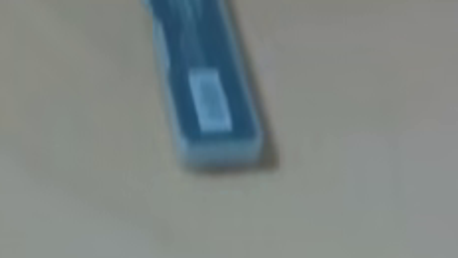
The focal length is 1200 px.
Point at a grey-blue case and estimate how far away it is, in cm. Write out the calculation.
Position in the image: (203, 68)
Edges: (164, 71), (238, 50)
Size in the image = sqrt((238 - 164)^2 + (71 - 50)^2) = 77 px
Real size: about 3.5 cm
Depth = focal length * real size / size in the image = 1200 * 3.5 / 77 = 54.5 cm
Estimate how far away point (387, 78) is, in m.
0.538
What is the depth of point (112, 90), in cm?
52.4
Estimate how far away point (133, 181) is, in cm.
49.2
